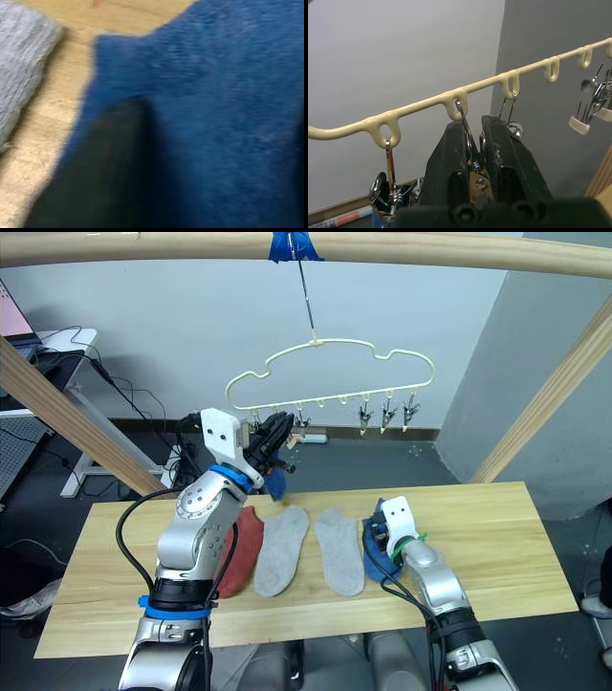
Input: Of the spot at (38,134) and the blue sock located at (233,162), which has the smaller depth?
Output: blue sock located at (233,162)
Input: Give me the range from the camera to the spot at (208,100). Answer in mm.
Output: 91
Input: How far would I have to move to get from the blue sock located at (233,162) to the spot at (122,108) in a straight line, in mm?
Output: 25
